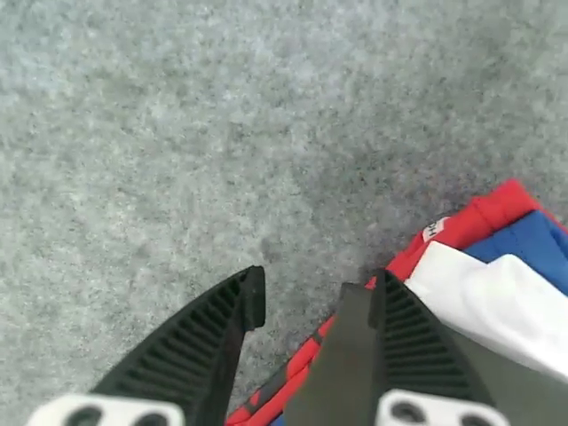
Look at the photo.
Pixel x=287, y=320 appears at a camera distance of 7.2 inches.
The camera is separated from pixel x=98, y=358 by 7.0 inches.
Of pixel x=509, y=307 and pixel x=22, y=367, the shallower in depth is pixel x=509, y=307.
Pixel x=512, y=342 sits 5.3 inches from the camera.
The distance from pixel x=22, y=367 to pixel x=98, y=358 is 1.3 inches.
Looking through the camera, pixel x=51, y=258 is about 6.5 inches away.
